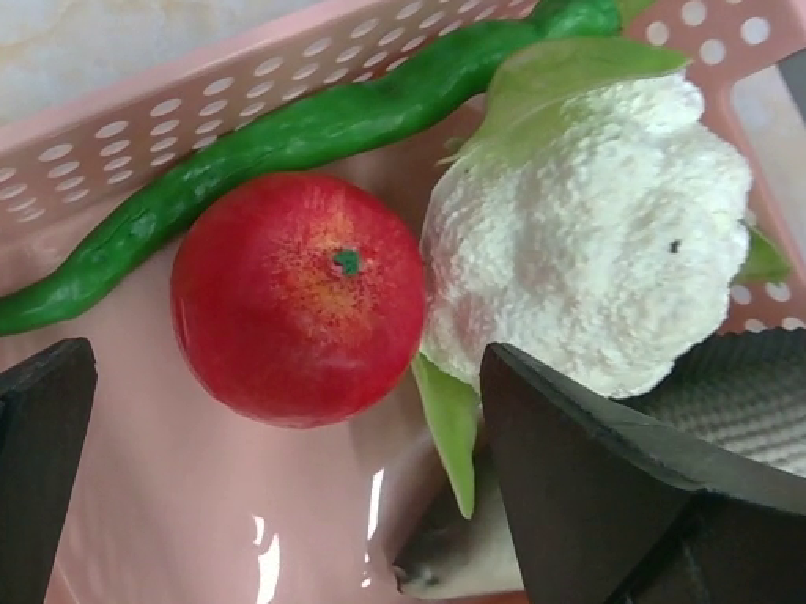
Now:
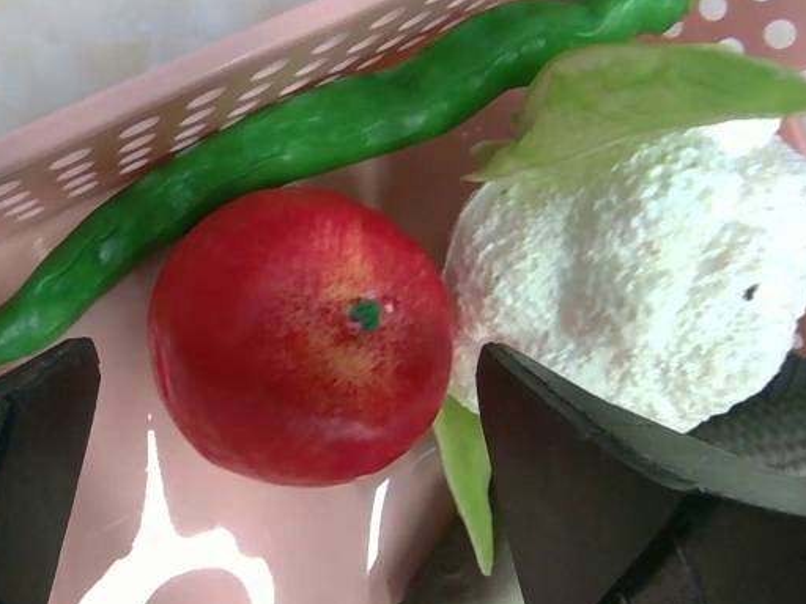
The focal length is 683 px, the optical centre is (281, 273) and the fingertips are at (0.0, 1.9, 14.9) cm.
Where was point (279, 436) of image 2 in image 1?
[274, 360]
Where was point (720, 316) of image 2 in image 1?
[649, 266]
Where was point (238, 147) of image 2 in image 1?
[248, 143]
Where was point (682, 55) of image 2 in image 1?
[590, 43]
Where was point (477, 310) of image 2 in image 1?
[447, 270]
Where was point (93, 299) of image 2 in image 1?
[125, 271]
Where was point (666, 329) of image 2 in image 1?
[604, 277]
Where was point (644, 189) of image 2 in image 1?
[575, 157]
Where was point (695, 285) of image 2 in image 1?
[627, 240]
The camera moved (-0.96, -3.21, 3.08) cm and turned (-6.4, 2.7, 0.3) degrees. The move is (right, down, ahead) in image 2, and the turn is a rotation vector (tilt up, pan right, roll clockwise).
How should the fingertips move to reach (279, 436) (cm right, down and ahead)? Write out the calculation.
In image 1: (274, 360)
Lens distortion: small
Without the rotation = (274, 360) rotated by (6.4, -2.7, -0.3) degrees = (242, 283)
Disparity in y = 283 - 436 = -153 px
Pixels from centre = 283 - 273 = 10 px
Depth = (focal length × move down - pixels from centre × move ahead) / disparity = (683 × (-3.21) - 10 × 3.08) / (-153) = (-2192.43 - 30.8) / (-153) = -2223.23 / (-153) = 14.5 cm
Right of the camera = (x - centre x) × depth / focal length = (279 - 281) × 14.5 / 683 = 0.0 cm
Down from the camera = (y - centre y) × depth / focal length = (436 - 273) × 14.5 / 683 = 3.5 cm
Offset = (right, down, depth) - fingertips = (0.0, 3.5, 14.5) - (0.0, 1.9, 14.9) = (0.0, 1.6, -0.4) cm
Between the fingers? yes
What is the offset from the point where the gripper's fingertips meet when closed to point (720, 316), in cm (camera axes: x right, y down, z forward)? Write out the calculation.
In image 1: (649, 266)
Lens distortion: small
Without the rotation = (649, 266) rotated by (6.4, -2.7, -0.3) degrees = (611, 189)
Disparity in y = 189 - 316 = -127 px
Pixels from centre = 189 - 273 = -84 px
Depth = (focal length × move down - pixels from centre × move ahead) / disparity = (683 × (-3.21) - (-84) × 3.08) / (-127) = (-2192.43 - (-258.72)) / (-127) = -1933.71 / (-127) = 15.2 cm
Right of the camera = (x - centre x) × depth / focal length = (720 - 281) × 15.2 / 683 = 9.8 cm
Down from the camera = (y - centre y) × depth / focal length = (316 - 273) × 15.2 / 683 = 1.0 cm
Offset = (right, down, depth) - fingertips = (9.8, 1.0, 15.2) - (0.0, 1.9, 14.9) = (9.8, -0.9, 0.3) cm
Between the fingers? no
